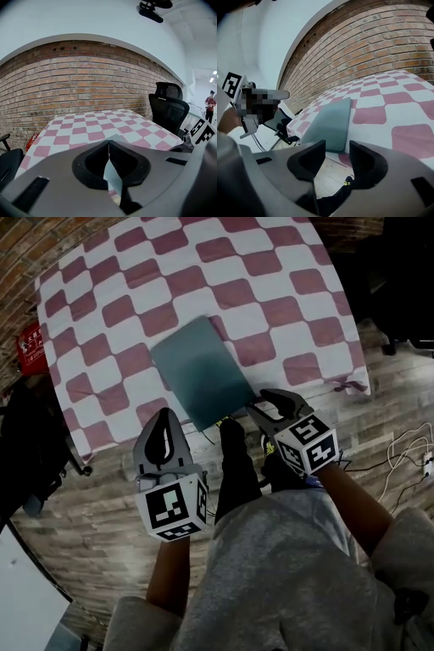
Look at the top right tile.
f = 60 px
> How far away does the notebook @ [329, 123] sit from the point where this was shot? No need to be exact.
The notebook @ [329, 123] is at a depth of 191 mm.
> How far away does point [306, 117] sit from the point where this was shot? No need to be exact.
Point [306, 117] is at a depth of 371 mm.
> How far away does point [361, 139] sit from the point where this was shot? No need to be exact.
Point [361, 139] is at a depth of 104 mm.
